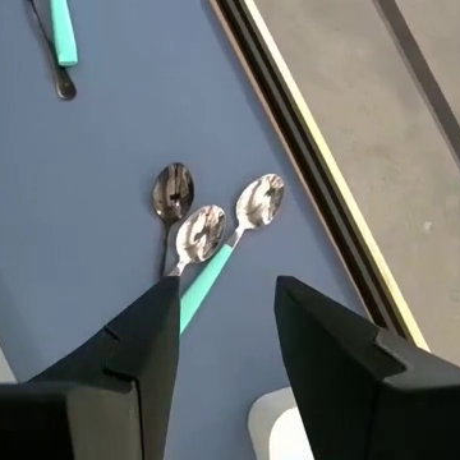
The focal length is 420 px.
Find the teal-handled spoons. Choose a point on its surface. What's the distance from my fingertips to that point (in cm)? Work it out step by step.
Where the fingertips would meet: pixel (238, 301), depth ≈ 10.9 cm
Teal-handled spoons: pixel (207, 243), depth ≈ 38.7 cm
Forward = object depth − fingertip depth = 38.7 − 10.9 = 27.8 cm
Right of the fingertips ≈ -0.2 cm
Down from the fingertips ≈ -0.6 cm
Distance = √(forward² + right² + down²) = √(27.8² + (-0.2)² + (-0.6)²) = 27.8 cm
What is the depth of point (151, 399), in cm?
7.0
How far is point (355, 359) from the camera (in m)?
0.06
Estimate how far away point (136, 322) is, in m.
0.08
